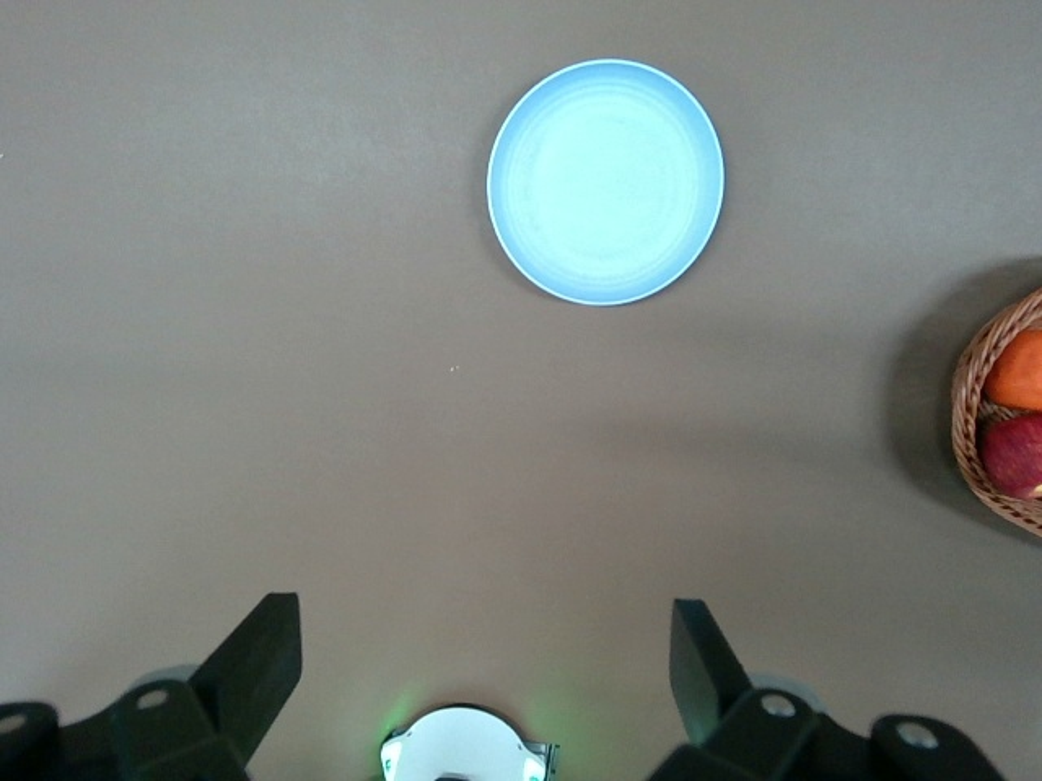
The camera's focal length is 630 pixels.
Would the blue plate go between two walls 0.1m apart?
nope
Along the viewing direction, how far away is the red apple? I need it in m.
0.510m
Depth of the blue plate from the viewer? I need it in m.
0.547m
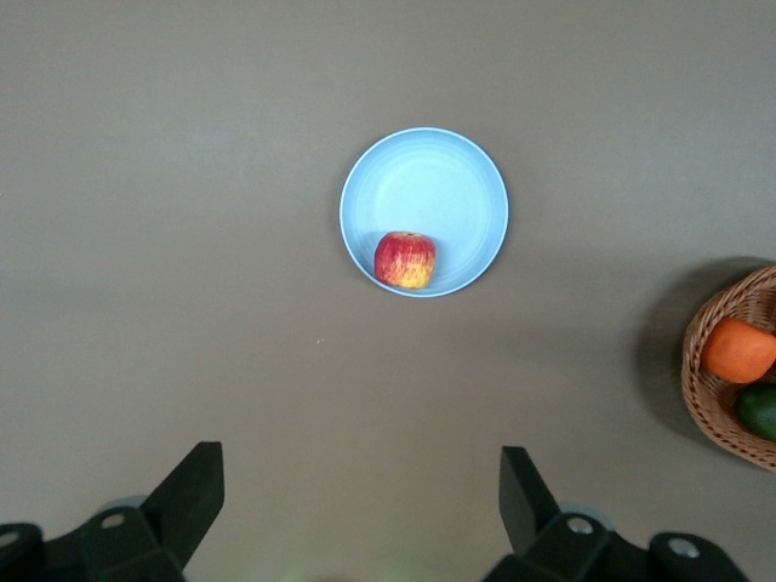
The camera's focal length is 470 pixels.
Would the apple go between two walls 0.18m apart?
yep
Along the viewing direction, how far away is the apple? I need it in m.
0.526m
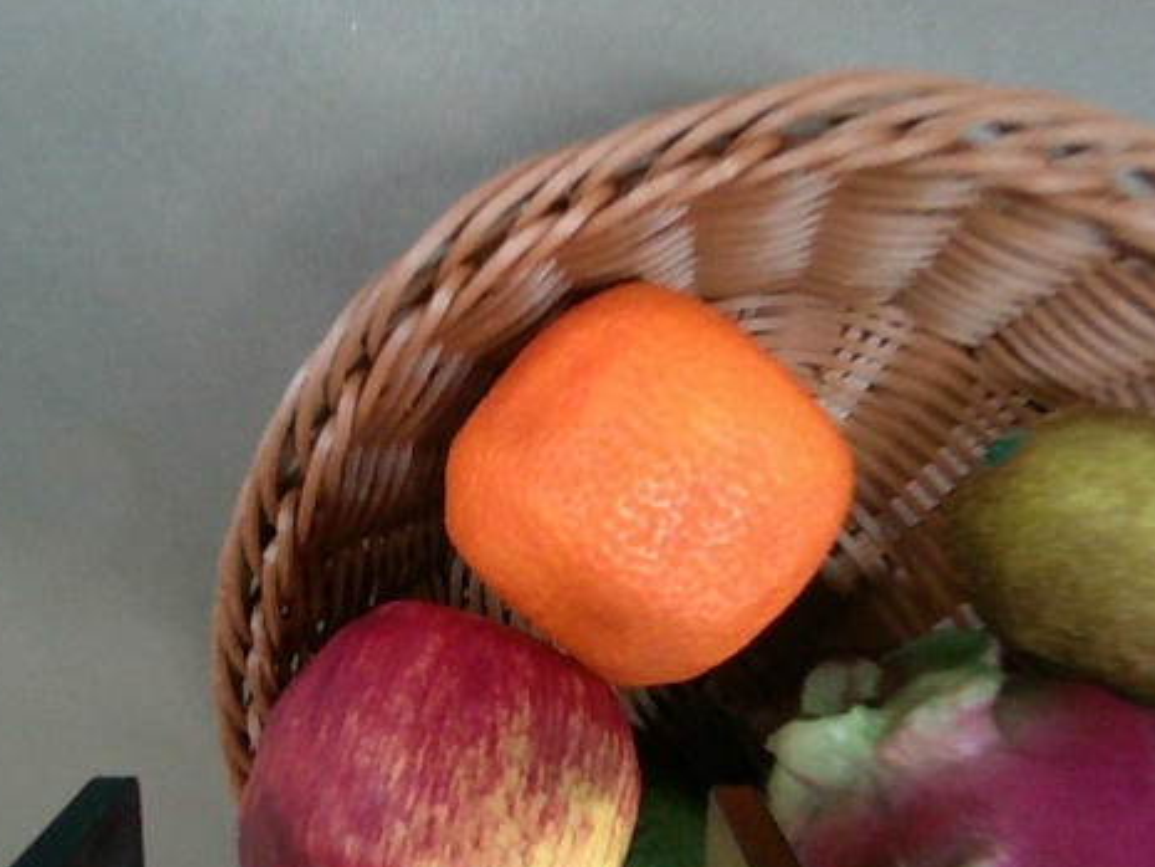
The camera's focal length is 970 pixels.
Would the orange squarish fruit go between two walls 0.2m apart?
yep
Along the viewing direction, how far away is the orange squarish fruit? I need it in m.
0.161m
